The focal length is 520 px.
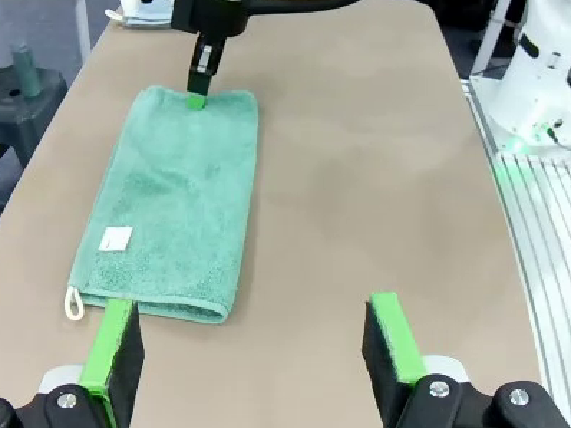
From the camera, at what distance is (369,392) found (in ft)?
1.506

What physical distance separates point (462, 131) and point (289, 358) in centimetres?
43.6

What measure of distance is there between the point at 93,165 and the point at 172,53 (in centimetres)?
26.2

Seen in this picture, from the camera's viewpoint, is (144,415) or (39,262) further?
(39,262)

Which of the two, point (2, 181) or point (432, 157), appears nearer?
point (432, 157)

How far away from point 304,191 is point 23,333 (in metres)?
0.347

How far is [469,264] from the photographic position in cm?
56.8

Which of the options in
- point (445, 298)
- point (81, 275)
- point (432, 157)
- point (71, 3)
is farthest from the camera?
point (71, 3)

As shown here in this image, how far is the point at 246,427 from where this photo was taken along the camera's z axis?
0.426 m

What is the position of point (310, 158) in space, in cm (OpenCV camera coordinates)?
(3.2, -6.8, 64.7)

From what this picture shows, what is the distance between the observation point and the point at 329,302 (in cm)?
51.8

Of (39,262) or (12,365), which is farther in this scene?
(39,262)

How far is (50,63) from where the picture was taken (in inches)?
85.72

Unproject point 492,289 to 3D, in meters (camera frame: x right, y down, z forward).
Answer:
(0.232, 0.086, 0.549)

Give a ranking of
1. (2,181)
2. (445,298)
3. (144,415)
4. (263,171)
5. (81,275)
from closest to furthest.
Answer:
(144,415), (81,275), (445,298), (263,171), (2,181)

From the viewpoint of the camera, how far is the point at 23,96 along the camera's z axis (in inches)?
53.79

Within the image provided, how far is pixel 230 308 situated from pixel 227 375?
67mm

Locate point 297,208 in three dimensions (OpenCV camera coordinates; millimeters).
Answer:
(14, -5, 593)

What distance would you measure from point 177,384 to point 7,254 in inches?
9.18

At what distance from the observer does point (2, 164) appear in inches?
66.90

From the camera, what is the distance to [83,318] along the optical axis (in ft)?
1.551

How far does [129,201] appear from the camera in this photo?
56.9cm

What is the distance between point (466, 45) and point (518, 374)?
249.1 centimetres
